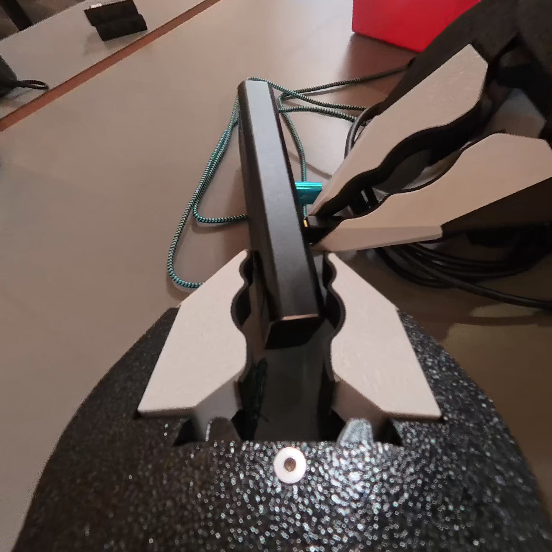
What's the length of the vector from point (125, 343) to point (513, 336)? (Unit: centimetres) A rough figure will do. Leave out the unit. 22
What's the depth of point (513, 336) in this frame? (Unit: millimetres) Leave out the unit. 143
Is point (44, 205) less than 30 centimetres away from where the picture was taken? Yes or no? Yes.
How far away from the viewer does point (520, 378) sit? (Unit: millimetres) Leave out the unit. 133
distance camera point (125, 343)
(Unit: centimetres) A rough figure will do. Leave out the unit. 16
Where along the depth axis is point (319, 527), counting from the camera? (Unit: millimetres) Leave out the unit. 41
